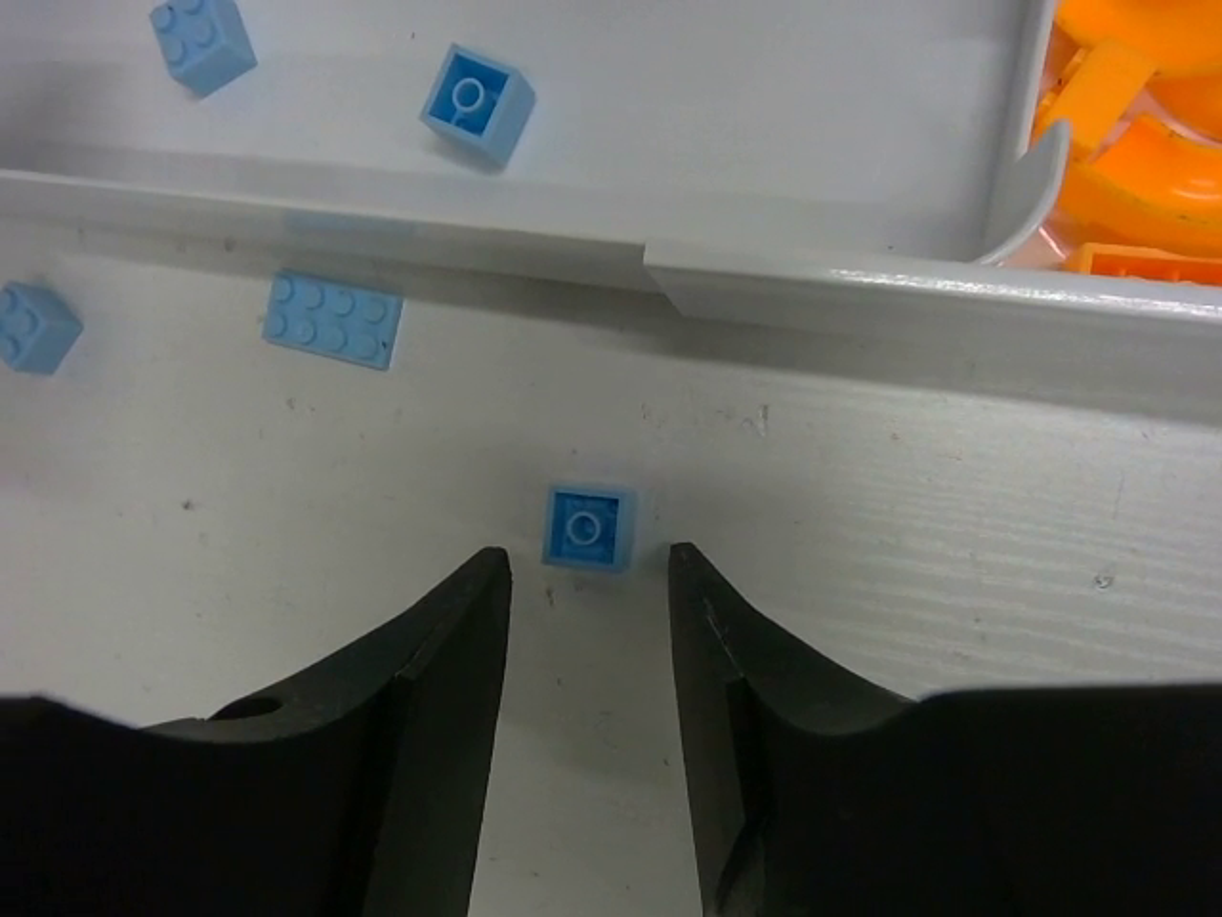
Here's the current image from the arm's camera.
1. Viewed from the camera, which direction does the orange curved lego at (1152,190) move if it trades places with the blue cube at (201,33): left or right?
left
2. If a laser pointer's dot moved from the orange curved lego at (1152,190) to the blue cube at (201,33) on a screen displaying this picture, would it travel right or left?
left
